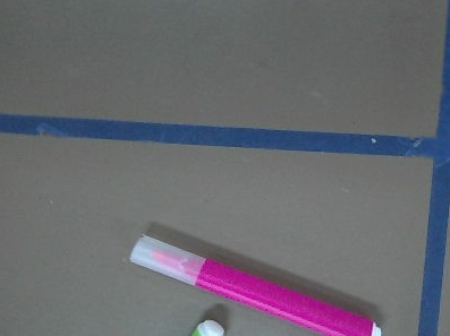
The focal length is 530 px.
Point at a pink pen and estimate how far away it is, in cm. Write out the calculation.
Position in the image: (349, 328)
Edge pixels: (252, 306), (262, 279)
Size in pixels = sqrt((262 - 252)^2 + (306 - 279)^2) = 29 px
Actual size: about 1.4 cm
Depth = focal length * actual size / size in pixels = 530 * 1.4 / 29 = 25.6 cm
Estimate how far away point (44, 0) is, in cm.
25.5
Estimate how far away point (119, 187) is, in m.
0.27
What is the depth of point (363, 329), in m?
0.26
